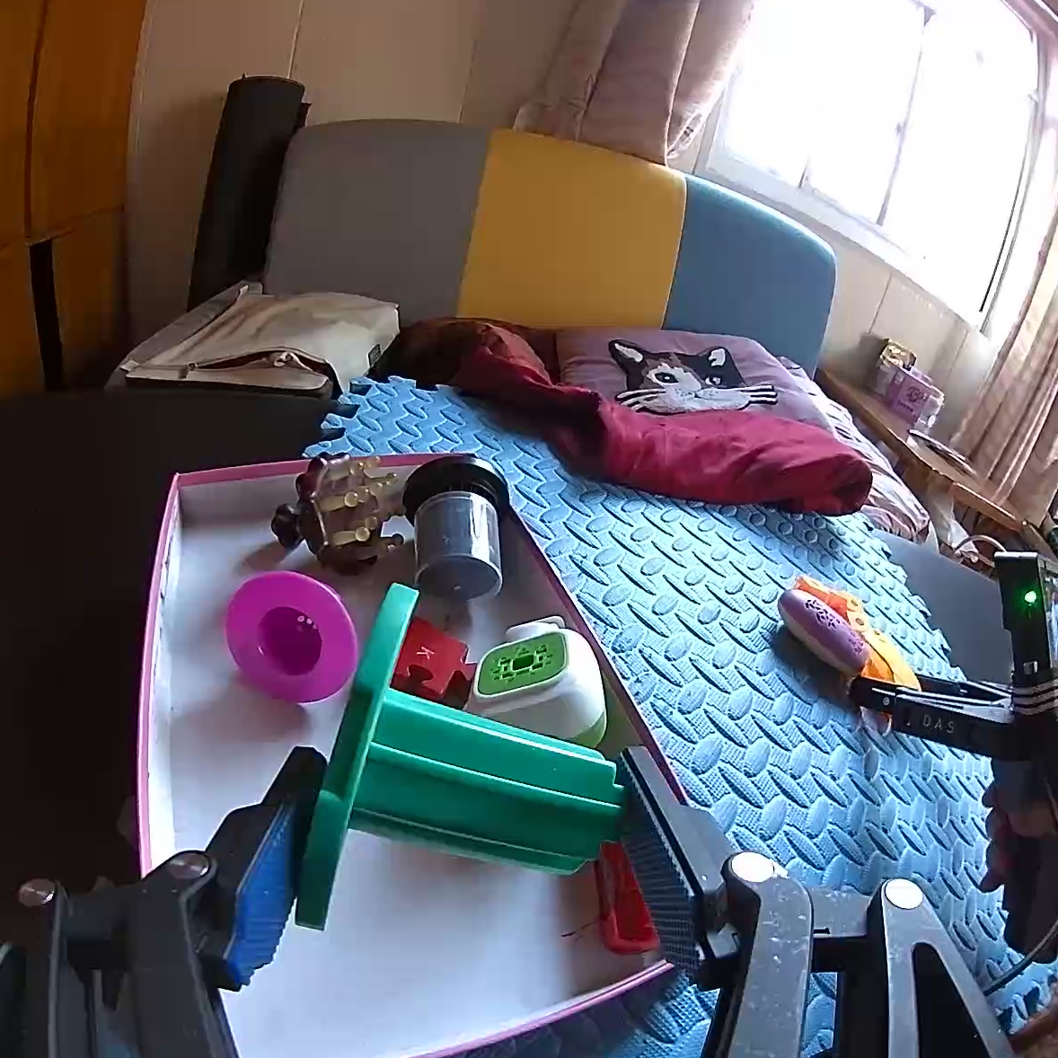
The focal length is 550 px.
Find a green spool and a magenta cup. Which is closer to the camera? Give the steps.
Green spool: at (418, 770), depth ≈ 10.0 cm
Magenta cup: at (289, 628), depth ≈ 21.7 cm
Comparison: 10.0 < 21.7
Closer to the camera: green spool
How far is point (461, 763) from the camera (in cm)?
10.3
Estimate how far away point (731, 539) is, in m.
0.39
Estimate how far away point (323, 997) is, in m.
0.14
